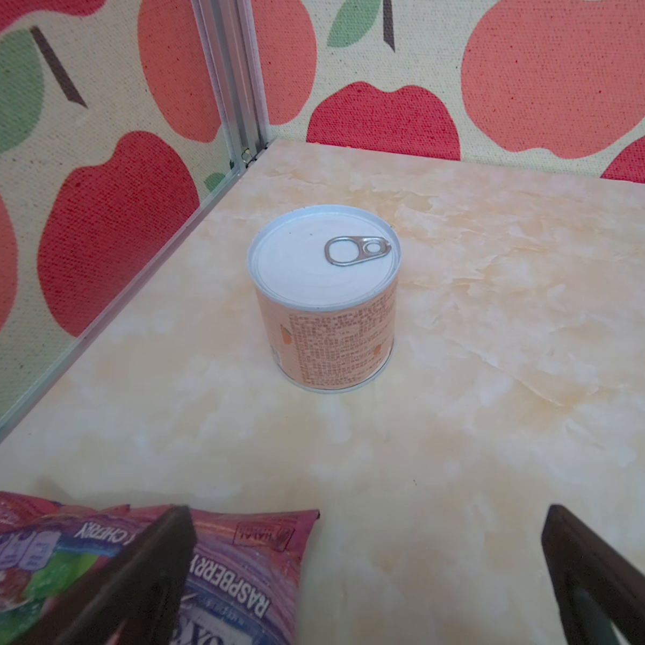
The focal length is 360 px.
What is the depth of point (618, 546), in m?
0.150
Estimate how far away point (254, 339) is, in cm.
21.8
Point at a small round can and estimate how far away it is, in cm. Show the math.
Pixel: (325, 256)
Endpoints: (310, 207), (360, 385)
Size in the image = √((360 − 310)² + (385 − 207)²) = 185 px
Physical size ≈ 9.5 cm
Depth = focal length × physical size ÷ size in the image = 360 × 9.5 ÷ 185 = 18.5 cm
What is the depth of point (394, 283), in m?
0.170
